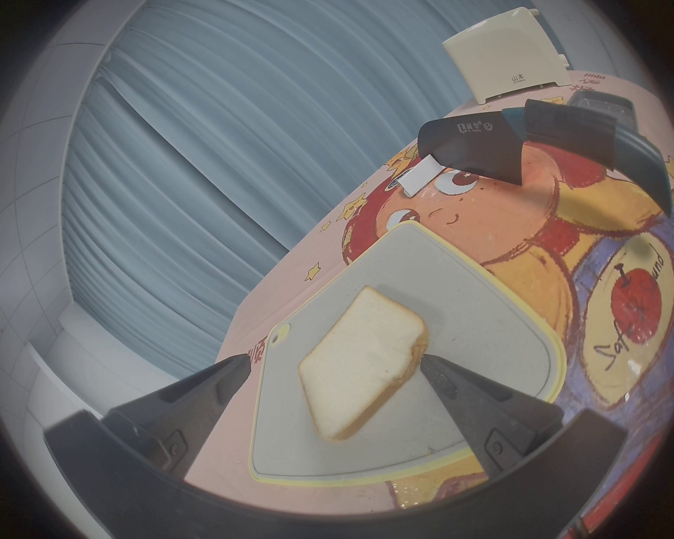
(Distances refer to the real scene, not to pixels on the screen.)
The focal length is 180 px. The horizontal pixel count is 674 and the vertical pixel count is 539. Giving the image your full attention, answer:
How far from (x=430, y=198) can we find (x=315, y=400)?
0.225 metres

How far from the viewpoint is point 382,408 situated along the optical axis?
0.089 metres

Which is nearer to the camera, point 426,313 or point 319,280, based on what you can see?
point 426,313

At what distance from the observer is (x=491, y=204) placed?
0.118 meters

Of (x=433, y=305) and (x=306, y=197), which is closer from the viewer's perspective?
(x=433, y=305)

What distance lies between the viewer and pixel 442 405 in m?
0.069

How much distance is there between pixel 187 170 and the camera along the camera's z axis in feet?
2.369

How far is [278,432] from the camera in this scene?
0.124 meters

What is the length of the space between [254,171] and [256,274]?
606 millimetres

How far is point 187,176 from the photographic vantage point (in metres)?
0.732

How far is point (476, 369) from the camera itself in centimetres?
6.8

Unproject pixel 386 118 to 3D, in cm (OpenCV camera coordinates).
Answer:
(23.4, -71.6, 69.6)

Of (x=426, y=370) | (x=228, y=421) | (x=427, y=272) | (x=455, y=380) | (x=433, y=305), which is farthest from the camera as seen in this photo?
(x=228, y=421)

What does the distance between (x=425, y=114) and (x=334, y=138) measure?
48.0 centimetres

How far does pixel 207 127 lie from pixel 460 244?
3.623 ft

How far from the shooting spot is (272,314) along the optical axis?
312mm

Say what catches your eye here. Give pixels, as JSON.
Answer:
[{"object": "blue-green handle", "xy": [515, 123]}, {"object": "tan crust", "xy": [362, 362]}]

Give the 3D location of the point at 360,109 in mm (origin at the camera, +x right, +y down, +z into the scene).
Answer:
(111, -748, 676)
